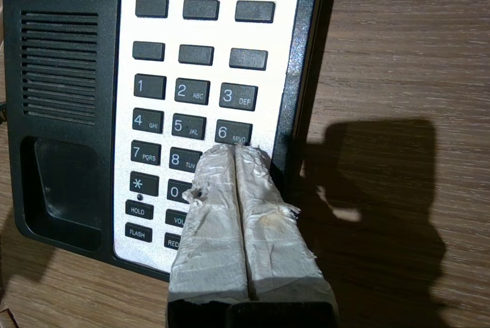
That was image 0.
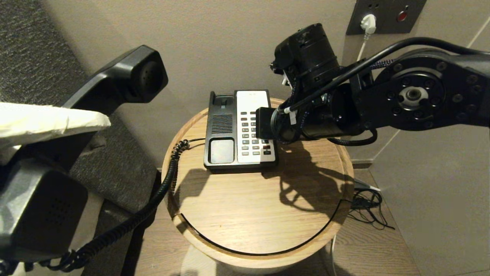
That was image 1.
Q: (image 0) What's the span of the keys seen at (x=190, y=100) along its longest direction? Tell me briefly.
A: 1.5 cm or so.
